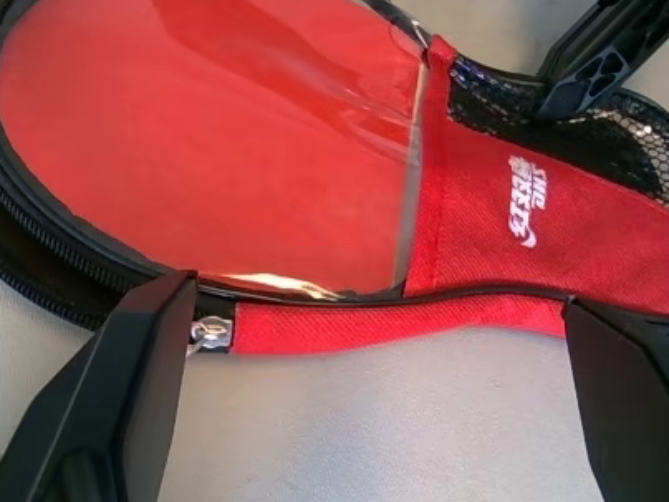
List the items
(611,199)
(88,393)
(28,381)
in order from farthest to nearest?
(611,199) > (28,381) > (88,393)

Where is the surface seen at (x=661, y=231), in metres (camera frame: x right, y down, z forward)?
(0.132, -0.008, 0.264)

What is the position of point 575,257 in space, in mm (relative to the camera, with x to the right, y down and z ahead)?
(90, 3, 246)

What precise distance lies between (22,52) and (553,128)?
0.696ft

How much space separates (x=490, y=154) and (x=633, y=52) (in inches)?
3.13

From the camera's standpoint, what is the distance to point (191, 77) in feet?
0.797

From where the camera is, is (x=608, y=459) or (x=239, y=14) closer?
(x=608, y=459)

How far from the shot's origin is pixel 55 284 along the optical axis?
197 millimetres

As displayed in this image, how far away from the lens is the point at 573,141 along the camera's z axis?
0.286 metres

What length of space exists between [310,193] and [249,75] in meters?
0.054

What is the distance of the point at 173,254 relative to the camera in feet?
0.678

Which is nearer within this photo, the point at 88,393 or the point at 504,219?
the point at 88,393

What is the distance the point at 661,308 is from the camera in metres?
0.248

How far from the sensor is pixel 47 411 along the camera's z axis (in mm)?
82

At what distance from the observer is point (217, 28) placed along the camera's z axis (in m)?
0.253

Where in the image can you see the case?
(209, 123)

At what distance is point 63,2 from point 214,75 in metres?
0.059

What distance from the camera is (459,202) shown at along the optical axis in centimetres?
24.1
